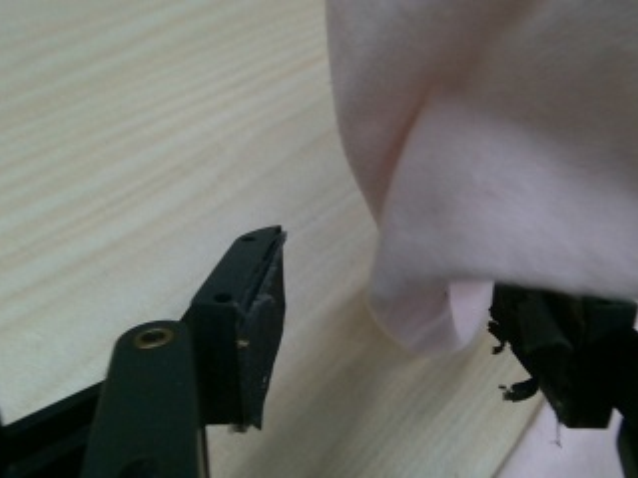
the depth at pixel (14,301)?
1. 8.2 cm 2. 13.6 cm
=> 2
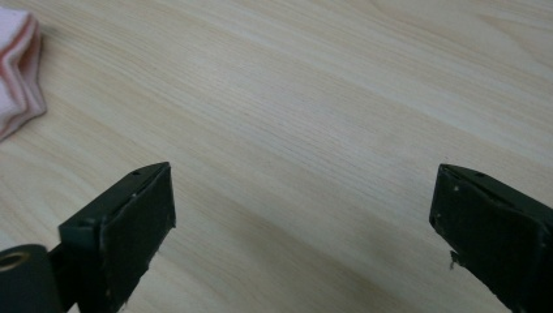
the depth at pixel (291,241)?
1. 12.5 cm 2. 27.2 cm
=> 1
